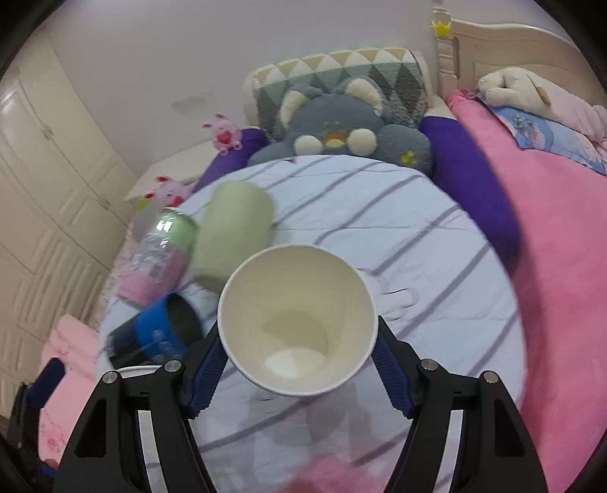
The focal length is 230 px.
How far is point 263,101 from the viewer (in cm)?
75.6

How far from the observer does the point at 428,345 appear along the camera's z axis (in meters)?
0.15

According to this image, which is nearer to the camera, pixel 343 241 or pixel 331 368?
pixel 331 368

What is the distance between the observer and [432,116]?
1.882ft

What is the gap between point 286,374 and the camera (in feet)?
0.37

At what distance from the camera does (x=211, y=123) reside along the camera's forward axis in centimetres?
69.4

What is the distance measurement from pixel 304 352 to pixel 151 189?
4.520 ft

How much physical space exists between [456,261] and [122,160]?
2159 mm

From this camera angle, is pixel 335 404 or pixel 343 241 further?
pixel 343 241

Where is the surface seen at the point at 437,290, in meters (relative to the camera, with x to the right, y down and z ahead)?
(0.117, 0.026, 0.173)

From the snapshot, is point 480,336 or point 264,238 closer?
point 480,336

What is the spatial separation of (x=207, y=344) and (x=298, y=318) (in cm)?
5.5

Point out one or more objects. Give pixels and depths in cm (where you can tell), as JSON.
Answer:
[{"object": "white paper cup", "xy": [300, 322], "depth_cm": 12.8}, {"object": "pink bed", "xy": [562, 266]}]

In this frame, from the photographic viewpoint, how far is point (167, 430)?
0.04 metres

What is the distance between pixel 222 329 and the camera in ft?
0.30

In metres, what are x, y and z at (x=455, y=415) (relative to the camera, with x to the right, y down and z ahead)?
(0.114, 0.114, 0.114)

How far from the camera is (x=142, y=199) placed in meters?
1.08

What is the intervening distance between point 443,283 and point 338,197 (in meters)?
0.15
